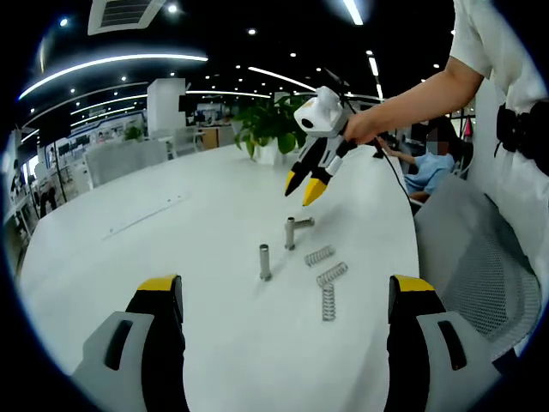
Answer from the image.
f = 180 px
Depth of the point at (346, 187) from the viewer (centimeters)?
about 57.0 centimeters
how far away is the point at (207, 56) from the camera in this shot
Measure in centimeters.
about 326.5 centimeters
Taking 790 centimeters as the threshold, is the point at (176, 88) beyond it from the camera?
no
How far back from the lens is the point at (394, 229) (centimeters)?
about 35.2 centimeters
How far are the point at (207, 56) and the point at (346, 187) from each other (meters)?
about 5.046 meters
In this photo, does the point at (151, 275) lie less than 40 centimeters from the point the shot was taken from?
yes
